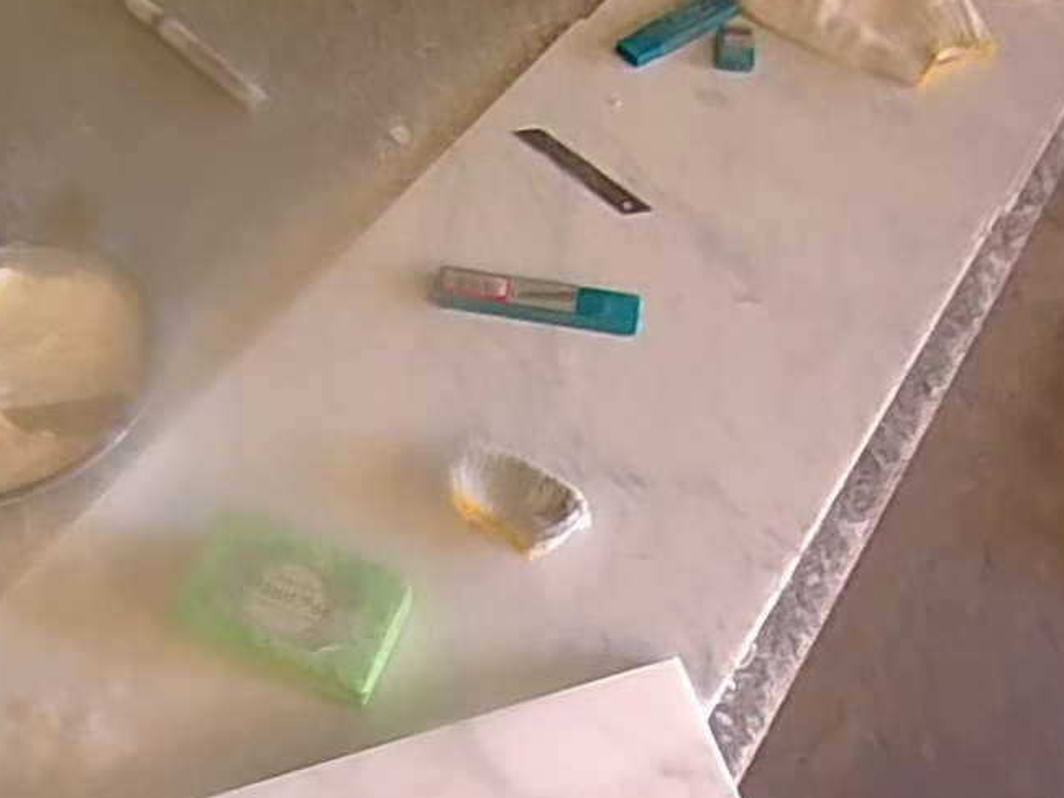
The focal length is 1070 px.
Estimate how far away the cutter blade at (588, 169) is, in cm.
65.7
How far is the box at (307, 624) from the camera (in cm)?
48.2
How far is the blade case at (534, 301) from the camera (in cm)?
59.2
